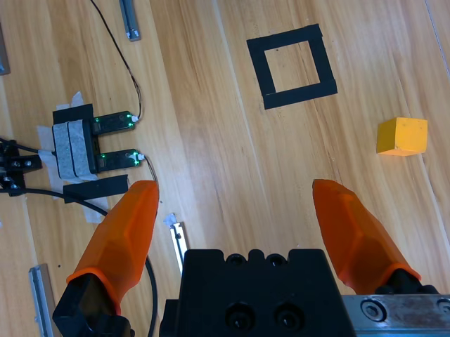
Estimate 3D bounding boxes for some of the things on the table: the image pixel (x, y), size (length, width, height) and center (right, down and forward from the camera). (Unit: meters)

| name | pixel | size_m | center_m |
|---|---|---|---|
| orange cube | [401, 136] | [0.044, 0.044, 0.039] | [0.222, -0.037, 0.350] |

